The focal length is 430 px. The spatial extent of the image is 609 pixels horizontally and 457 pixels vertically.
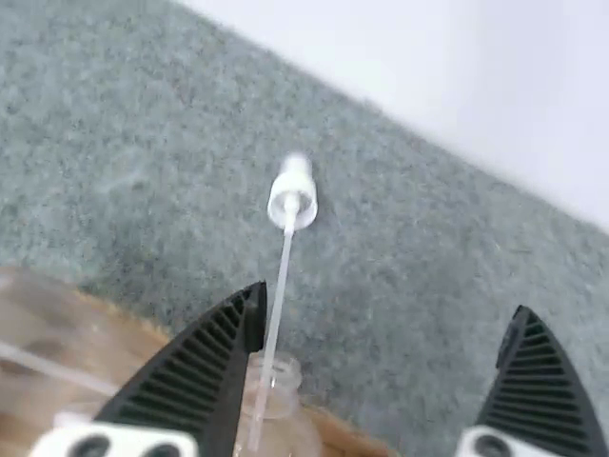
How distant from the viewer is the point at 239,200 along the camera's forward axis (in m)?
0.238

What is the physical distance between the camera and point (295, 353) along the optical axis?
0.213 meters

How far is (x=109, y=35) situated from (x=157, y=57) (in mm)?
30

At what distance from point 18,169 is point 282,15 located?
159 millimetres

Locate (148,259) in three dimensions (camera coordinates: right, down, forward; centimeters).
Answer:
(-8.2, 1.5, 21.4)

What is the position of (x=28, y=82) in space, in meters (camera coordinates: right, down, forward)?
(-0.156, -0.080, 0.235)

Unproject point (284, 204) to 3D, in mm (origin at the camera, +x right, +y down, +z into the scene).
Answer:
(-15, -14, 233)

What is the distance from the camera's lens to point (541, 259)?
0.272 m

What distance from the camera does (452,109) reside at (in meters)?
0.250

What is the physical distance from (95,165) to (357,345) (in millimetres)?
166

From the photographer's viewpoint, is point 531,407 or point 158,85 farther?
point 158,85

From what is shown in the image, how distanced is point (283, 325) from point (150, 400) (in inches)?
5.30

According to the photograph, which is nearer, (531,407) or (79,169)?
(531,407)

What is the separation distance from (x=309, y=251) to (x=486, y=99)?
128 millimetres

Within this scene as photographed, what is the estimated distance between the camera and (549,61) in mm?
206

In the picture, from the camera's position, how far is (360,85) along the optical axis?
258mm

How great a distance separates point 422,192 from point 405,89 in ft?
0.211

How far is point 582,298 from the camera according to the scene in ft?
0.877

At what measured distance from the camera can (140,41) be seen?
0.261 metres

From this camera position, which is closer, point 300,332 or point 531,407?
point 531,407

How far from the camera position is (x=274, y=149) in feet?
0.841
